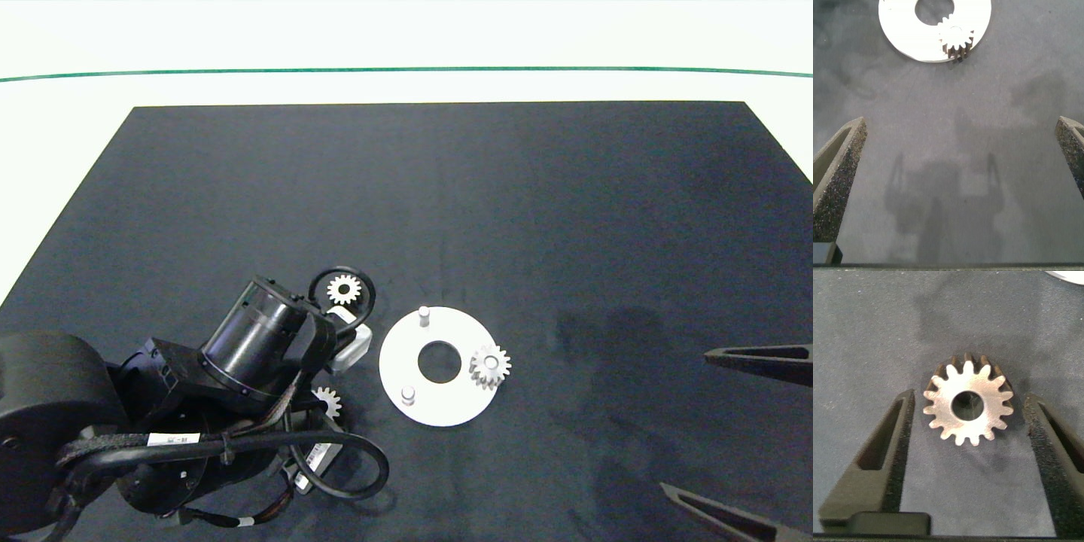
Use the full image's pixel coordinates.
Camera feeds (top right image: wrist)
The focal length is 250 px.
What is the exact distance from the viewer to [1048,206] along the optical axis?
279 millimetres

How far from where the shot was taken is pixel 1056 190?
28.1cm

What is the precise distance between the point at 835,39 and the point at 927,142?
17.5 centimetres

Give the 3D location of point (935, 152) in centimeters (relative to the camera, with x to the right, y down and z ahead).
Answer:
(-1.5, 2.0, 28.5)

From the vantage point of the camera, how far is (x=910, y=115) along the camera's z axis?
0.290 m

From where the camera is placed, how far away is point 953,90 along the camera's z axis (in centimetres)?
29.3

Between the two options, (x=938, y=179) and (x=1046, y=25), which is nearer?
(x=938, y=179)

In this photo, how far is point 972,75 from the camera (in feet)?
0.970

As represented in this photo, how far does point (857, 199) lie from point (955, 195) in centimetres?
11.4

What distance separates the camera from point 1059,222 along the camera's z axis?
277mm

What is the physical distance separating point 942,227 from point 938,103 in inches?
5.64

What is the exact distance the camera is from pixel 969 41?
260 mm

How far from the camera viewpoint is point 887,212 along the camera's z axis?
27.7 centimetres

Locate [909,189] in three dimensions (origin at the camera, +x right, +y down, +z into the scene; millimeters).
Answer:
(-45, 63, 280)

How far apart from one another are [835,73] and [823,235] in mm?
263

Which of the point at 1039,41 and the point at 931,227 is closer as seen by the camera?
the point at 931,227

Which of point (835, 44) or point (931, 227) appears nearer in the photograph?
point (931, 227)
